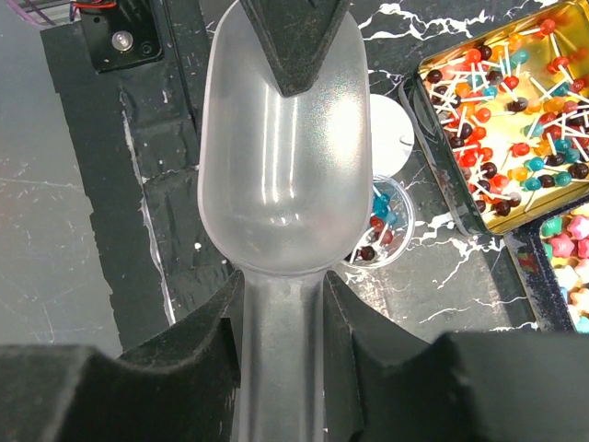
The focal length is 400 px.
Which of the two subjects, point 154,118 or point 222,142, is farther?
point 154,118

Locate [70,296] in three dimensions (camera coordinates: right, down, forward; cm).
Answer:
(-21.7, 7.4, 38.2)

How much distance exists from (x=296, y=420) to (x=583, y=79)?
17.43 inches

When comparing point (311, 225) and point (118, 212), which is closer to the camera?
point (311, 225)

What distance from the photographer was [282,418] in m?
0.11

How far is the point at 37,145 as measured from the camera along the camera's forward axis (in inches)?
15.18

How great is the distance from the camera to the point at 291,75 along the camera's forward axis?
0.13 metres

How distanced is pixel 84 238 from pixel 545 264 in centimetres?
42.7

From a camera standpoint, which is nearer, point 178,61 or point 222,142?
point 222,142

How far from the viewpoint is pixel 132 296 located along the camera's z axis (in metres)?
0.38

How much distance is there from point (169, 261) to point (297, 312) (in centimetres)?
29.8

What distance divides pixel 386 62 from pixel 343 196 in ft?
1.07

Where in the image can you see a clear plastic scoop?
(286, 157)

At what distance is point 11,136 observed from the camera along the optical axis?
38.5 cm

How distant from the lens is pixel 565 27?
0.39 m

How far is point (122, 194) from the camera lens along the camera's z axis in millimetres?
386

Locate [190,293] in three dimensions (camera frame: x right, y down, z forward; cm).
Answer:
(-10.2, 7.1, 38.9)

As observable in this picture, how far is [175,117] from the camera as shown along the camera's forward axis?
1.301 ft
